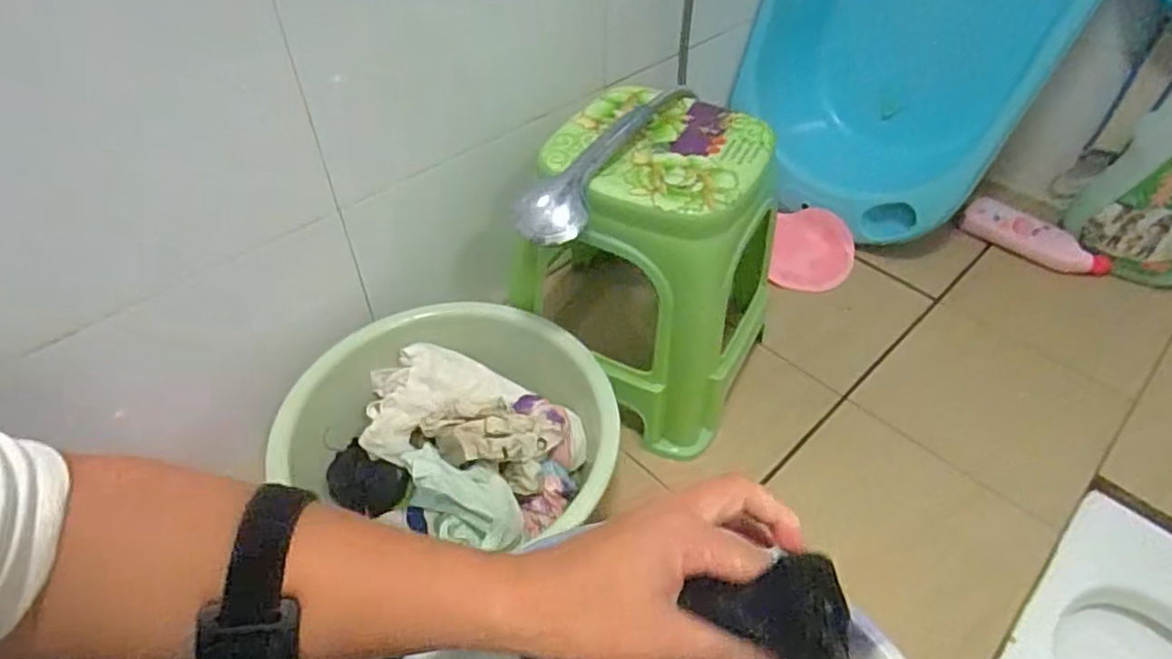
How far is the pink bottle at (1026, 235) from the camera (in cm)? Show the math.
Endpoints: (964, 209), (1108, 272)
True size ≈ 27.1 cm
Apparent size = √((1108 − 964)² + (272 − 209)²) = 157 px
Focal length ≈ 670 px
Distance = focal length × true size ÷ apparent size = 670 × 27.1 ÷ 157 = 115.6 cm
